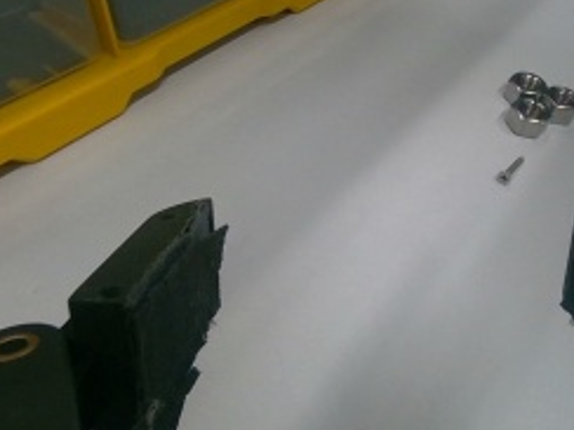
Is the nut near (x=525, y=118) more than 4 cm in width?
1. Yes
2. No
2
Which is closest to the camera between the yellow drawer organizer and the nut near (x=525, y=118)?
1. the yellow drawer organizer
2. the nut
1
